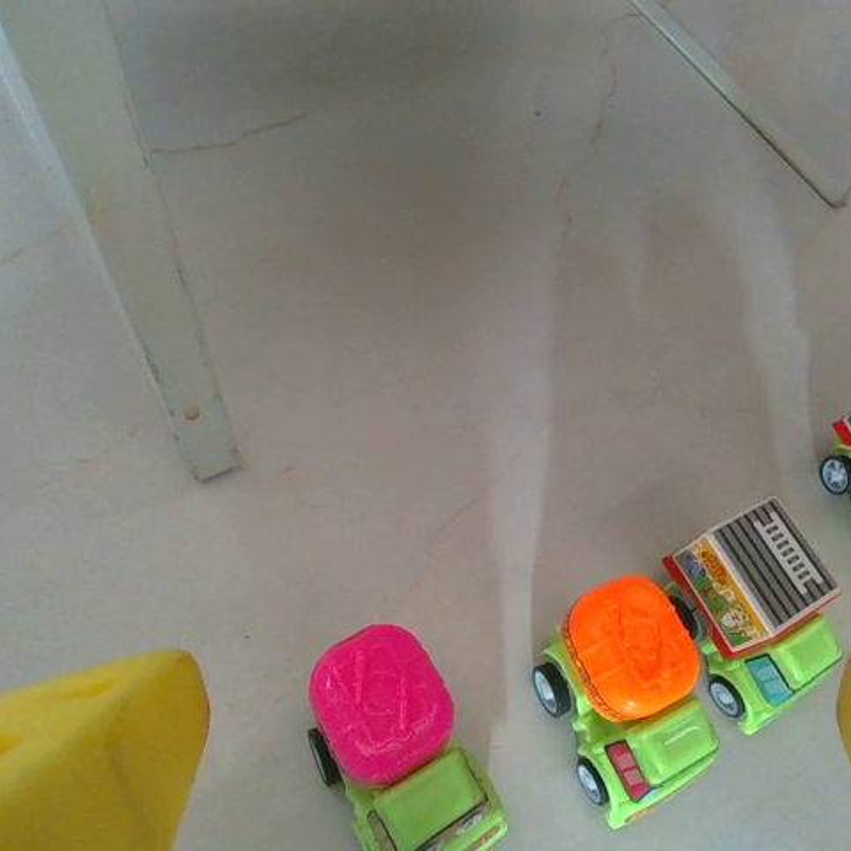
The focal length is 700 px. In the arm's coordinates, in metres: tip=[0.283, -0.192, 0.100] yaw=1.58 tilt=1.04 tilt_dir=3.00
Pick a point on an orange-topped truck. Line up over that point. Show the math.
Orange-topped truck: pixel (630, 660)
Spot straight below the gripper: (455, 744)
Error right in the image: about 0.036 m
Error up in the image: about 0.017 m
Image right, in the arm's axes = (cos(yaw), sin(yaw)) = (cos(1.58), sin(1.58)) = (-0.009, 1.000)
Image up, in the arm's axes = (-sin(yaw), cos(yaw)) = (-1.000, -0.009)
Move = error right * image right + error up * image up = 0.036 * (-0.009, 1.000) + 0.017 * (-1.000, -0.009) = (-0.017, 0.036) m
Target = tip + move = (0.283, -0.192) + (-0.017, 0.036) = (0.266, -0.156) m
Distance to move = sqrt((-0.017)^2 + 0.036^2) = 0.040 m
Lined up to begin with (within 0.02 m)? 0.040 >= 0.02, so no
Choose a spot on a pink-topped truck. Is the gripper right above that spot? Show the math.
Pink-topped truck: pixel (382, 706)
Spot straight below the gripper: (455, 744)
Error right in the image: about -0.016 m
Error up in the image: about 0.006 m
Image right, in the arm's axes = (cos(yaw), sin(yaw)) = (cos(1.58), sin(1.58)) = (-0.009, 1.000)
Image up, in the arm's axes = (-sin(yaw), cos(yaw)) = (-1.000, -0.009)
Move = error right * image right + error up * image up = -0.016 * (-0.009, 1.000) + 0.006 * (-1.000, -0.009) = (-0.006, -0.016) m
Target = tip + move = (0.283, -0.192) + (-0.006, -0.016) = (0.277, -0.208) m
Distance to move = sqrt((-0.006)^2 + (-0.016)^2) = 0.017 m
Lined up (within 0.02 m)? 0.017 < 0.02, so yes
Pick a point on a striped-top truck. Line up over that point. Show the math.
Striped-top truck: pixel (754, 571)
Spot straight below the gripper: (455, 744)
Error right in the image: about 0.069 m
Error up in the image: about 0.038 m
Image right, in the arm's axes = (cos(yaw), sin(yaw)) = (cos(1.58), sin(1.58)) = (-0.009, 1.000)
Image up, in the arm's axes = (-sin(yaw), cos(yaw)) = (-1.000, -0.009)
Move = error right * image right + error up * image up = 0.069 * (-0.009, 1.000) + 0.038 * (-1.000, -0.009) = (-0.039, 0.069) m
Target = tip + move = (0.283, -0.192) + (-0.039, 0.069) = (0.244, -0.123) m
Distance to move = sqrt((-0.039)^2 + 0.069^2) = 0.079 m
Lined up to begin with (within 0.02 m)? 0.079 >= 0.02, so no
